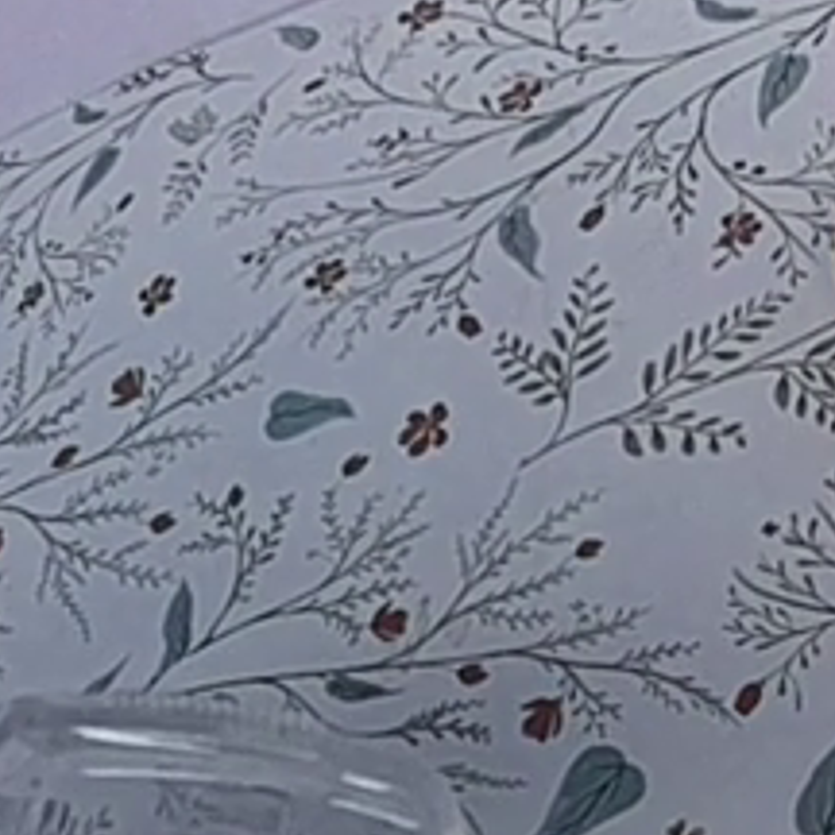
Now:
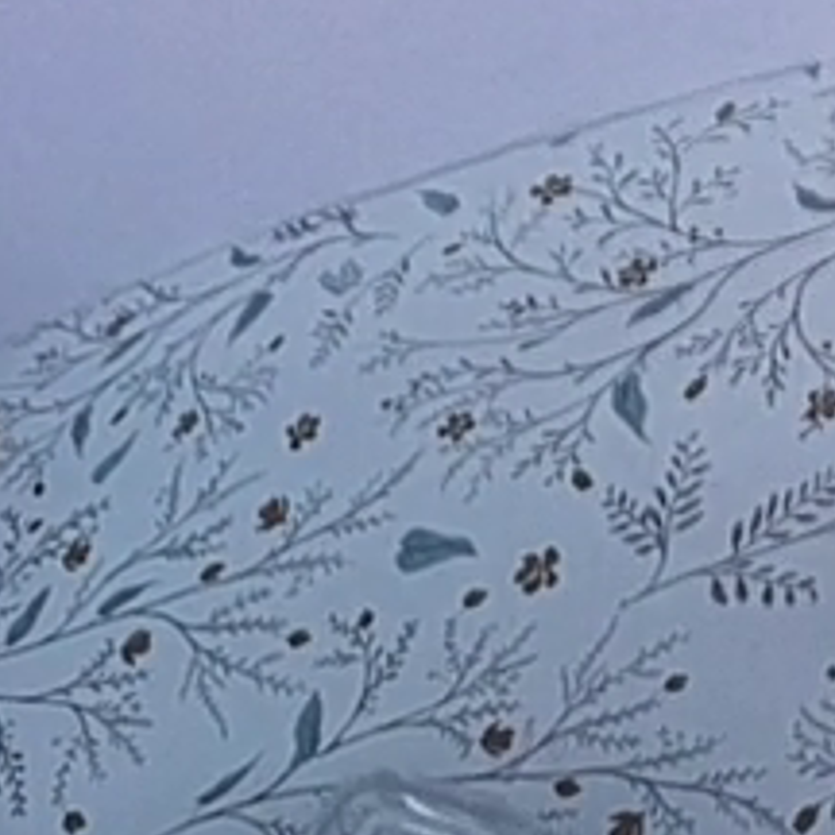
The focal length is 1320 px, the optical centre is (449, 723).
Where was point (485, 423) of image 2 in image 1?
[357, 270]
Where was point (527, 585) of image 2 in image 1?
[413, 447]
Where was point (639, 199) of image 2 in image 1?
[520, 19]
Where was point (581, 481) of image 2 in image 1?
[469, 327]
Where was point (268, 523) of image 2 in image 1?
[124, 398]
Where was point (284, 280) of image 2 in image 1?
[131, 133]
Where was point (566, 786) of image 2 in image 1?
[470, 673]
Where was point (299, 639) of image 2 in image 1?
[163, 524]
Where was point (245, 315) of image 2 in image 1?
[91, 174]
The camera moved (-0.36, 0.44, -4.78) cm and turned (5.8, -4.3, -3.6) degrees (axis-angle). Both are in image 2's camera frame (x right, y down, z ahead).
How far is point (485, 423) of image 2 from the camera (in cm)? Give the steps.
In image 1: (357, 270)
Lens distortion: too large to triangulate
Estimated depth ≈ 47.2 cm
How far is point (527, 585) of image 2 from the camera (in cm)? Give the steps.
In image 1: (413, 447)
Lens distortion: small
With the camera's turn undone = (413, 447) rotated by (-5.8, 4.3, 3.6) degrees = (525, 585)
Disparity in x = 525 - 527 = -2 px, too small to triangulate
Estimated depth ≈ 42.9 cm
